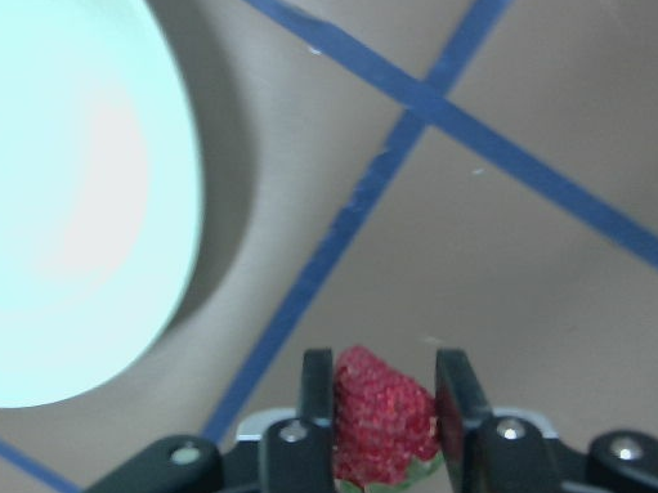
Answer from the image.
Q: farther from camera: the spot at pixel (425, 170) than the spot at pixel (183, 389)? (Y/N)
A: N
